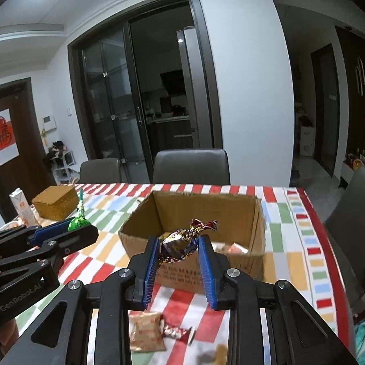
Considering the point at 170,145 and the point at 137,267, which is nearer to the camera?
the point at 137,267

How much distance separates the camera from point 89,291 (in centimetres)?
6.2

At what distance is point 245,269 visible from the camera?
0.210 metres

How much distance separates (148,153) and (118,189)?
1003 mm

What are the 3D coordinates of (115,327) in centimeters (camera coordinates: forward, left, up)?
(4.1, 2.3, -5.0)

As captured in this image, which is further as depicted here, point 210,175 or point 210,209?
point 210,175

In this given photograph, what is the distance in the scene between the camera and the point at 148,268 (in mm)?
79

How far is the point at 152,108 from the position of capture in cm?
369.8

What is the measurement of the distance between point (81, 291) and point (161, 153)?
0.846m

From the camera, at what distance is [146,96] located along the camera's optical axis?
3.547 metres

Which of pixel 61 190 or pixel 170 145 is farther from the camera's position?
pixel 170 145

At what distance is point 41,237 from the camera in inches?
4.47

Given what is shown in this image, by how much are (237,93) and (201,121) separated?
1.530 feet

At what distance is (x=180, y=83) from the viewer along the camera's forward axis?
3.189m

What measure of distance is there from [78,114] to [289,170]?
7.452 feet

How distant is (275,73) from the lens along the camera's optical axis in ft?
3.168

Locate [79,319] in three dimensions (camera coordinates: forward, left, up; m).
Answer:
(0.043, 0.041, -0.054)

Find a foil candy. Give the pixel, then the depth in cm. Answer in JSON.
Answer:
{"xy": [178, 245], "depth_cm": 11.2}
